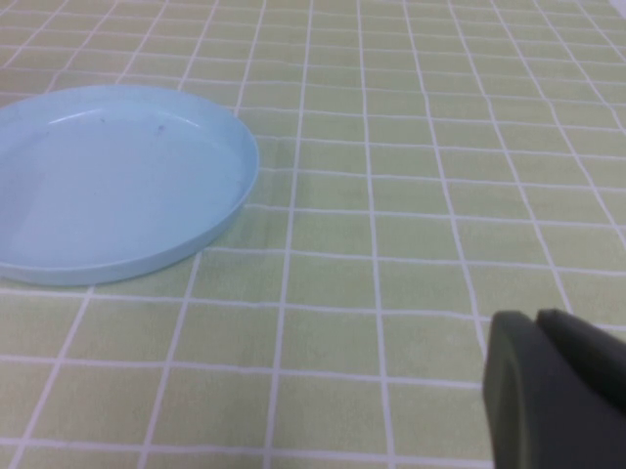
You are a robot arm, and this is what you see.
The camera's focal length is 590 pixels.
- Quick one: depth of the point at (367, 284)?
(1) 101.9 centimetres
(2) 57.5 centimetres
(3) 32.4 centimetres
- 3
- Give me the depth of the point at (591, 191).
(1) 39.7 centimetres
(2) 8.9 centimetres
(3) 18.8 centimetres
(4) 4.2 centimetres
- 1
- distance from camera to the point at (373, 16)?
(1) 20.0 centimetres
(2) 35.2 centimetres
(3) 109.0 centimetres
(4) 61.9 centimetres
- 4
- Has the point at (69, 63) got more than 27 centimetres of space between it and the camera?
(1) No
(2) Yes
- 2
